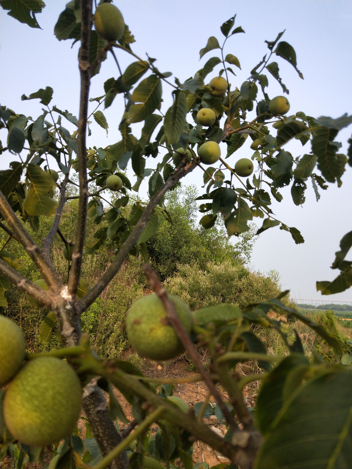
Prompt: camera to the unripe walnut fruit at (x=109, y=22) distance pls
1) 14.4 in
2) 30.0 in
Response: 1

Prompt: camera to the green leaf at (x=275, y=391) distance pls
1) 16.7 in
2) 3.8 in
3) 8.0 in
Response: 3

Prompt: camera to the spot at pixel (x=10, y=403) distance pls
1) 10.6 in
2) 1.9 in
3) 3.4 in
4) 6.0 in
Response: 1

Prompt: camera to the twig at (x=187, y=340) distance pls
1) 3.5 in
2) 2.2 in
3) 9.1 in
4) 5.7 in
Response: 3

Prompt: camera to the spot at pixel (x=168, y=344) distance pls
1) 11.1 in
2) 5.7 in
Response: 1

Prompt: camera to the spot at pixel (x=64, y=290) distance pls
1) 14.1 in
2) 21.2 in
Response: 1

